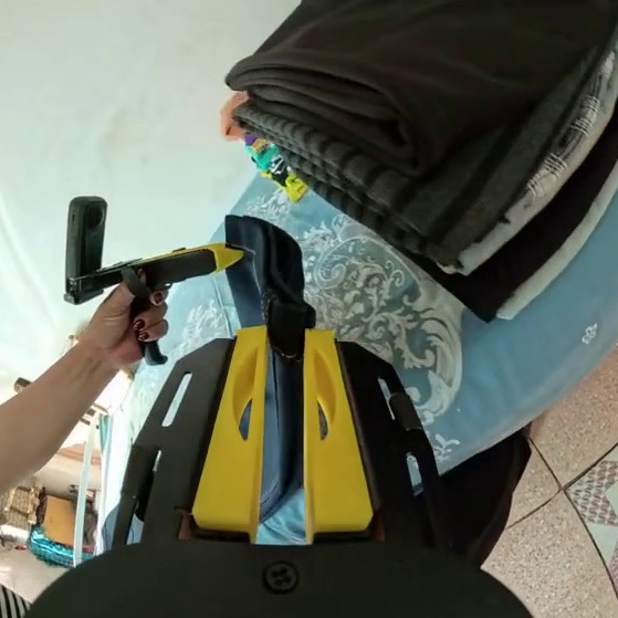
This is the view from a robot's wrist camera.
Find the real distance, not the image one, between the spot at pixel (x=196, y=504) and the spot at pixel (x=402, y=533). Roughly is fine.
Roughly 5 cm.
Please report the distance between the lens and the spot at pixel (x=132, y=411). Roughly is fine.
The depth is 118 cm.
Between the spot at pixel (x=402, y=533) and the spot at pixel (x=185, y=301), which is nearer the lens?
I'd say the spot at pixel (x=402, y=533).
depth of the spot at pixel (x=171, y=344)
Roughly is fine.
Estimated at 104 cm.
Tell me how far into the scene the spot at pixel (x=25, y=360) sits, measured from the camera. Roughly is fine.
128 cm, roughly.
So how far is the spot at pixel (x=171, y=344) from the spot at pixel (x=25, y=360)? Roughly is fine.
Estimated: 114 cm.
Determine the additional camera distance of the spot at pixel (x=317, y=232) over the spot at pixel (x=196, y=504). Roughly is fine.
The spot at pixel (x=317, y=232) is 57 cm farther back.
